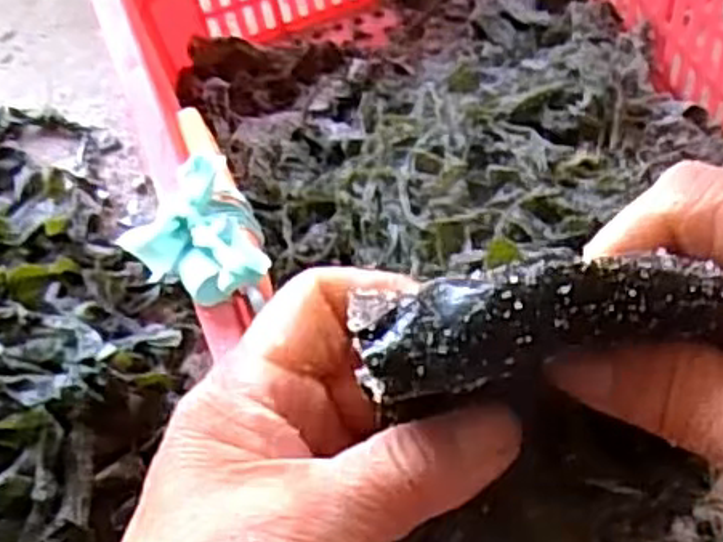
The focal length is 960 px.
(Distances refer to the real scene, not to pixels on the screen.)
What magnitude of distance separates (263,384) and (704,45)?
478 mm

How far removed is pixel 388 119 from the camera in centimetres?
61.1

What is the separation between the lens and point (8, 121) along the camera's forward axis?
888mm

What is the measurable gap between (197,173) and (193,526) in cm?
27.5

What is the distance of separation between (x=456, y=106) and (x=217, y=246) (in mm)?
226

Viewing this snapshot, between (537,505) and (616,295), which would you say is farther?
(537,505)

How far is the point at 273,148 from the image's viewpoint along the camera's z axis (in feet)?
2.041

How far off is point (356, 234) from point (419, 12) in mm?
419

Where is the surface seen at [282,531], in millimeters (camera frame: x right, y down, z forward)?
(-15, 51, 190)

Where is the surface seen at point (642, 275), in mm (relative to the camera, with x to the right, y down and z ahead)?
(55, 1, 185)

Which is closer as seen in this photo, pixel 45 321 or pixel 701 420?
pixel 701 420

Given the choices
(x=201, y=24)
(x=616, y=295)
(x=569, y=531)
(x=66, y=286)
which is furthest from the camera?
(x=201, y=24)

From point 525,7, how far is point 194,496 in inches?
22.55

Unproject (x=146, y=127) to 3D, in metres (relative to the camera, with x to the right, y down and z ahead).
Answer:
(-0.104, -0.070, 0.479)

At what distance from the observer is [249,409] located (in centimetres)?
21.6

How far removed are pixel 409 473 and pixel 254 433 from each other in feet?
0.121

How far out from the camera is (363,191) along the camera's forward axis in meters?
0.568

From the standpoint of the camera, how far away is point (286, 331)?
0.226m

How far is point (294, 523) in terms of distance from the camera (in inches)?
7.52

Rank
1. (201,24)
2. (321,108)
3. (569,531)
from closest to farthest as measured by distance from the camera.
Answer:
(569,531) < (321,108) < (201,24)

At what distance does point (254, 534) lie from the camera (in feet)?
0.626

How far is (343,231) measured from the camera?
56.2 cm
